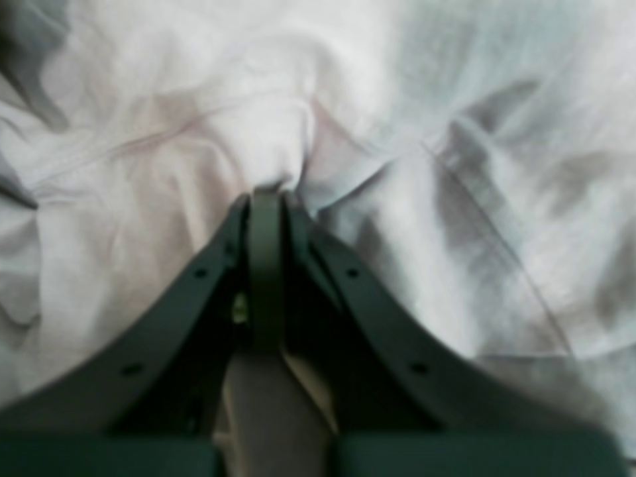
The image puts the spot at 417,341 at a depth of 6.6 centimeters.
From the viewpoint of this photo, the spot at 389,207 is 11.9 centimeters away.
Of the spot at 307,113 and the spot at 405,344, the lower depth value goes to the spot at 405,344.
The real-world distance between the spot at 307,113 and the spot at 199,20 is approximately 5.8 centimeters.
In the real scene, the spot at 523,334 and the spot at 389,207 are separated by 5.7 centimeters, point to point.
